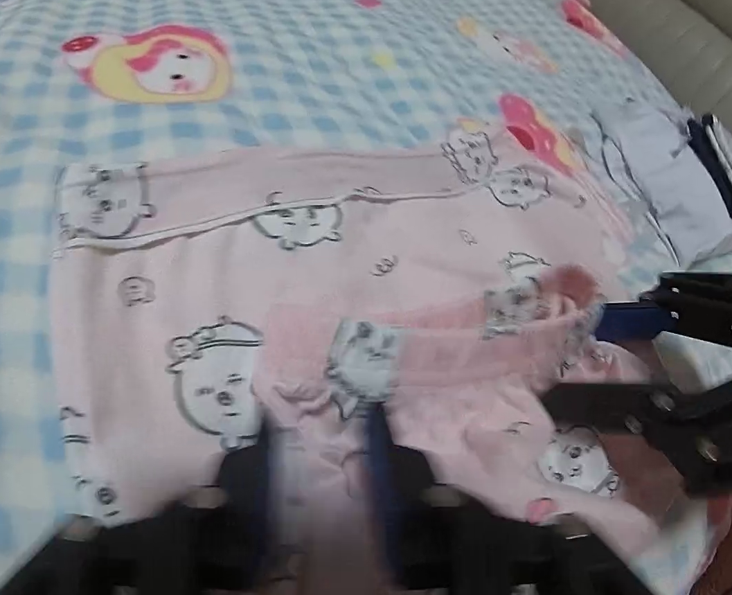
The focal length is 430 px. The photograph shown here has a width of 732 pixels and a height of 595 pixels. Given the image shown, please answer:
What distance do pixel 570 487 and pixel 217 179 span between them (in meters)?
0.183

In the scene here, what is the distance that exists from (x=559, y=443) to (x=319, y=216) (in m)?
0.133

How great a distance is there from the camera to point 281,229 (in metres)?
0.161

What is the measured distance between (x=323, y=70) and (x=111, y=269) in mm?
223

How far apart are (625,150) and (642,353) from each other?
12.93 inches

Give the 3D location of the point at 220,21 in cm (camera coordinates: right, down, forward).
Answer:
(-11.1, -22.6, 27.9)

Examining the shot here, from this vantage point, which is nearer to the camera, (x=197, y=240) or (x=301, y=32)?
(x=197, y=240)

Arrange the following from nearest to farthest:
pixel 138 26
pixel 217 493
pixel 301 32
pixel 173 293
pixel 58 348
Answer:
pixel 217 493 < pixel 58 348 < pixel 173 293 < pixel 138 26 < pixel 301 32

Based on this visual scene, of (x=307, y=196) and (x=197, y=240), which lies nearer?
(x=197, y=240)

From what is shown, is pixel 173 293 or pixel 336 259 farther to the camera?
pixel 336 259

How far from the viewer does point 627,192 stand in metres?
0.379

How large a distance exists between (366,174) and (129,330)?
13.5cm

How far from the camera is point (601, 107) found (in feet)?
1.495

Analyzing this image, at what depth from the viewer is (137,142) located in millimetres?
165

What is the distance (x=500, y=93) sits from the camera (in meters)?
0.372

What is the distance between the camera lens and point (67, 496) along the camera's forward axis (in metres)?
0.083

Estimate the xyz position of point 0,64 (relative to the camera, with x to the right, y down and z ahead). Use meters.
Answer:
(-0.228, -0.155, 0.166)

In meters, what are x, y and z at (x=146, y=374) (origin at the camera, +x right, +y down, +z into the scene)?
(-0.065, 0.023, 0.115)

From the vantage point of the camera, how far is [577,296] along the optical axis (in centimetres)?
16.9

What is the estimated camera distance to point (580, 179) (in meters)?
0.329

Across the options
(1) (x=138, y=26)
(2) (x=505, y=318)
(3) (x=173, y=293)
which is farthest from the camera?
(1) (x=138, y=26)

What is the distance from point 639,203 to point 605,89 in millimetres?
284

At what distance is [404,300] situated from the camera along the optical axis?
0.172m
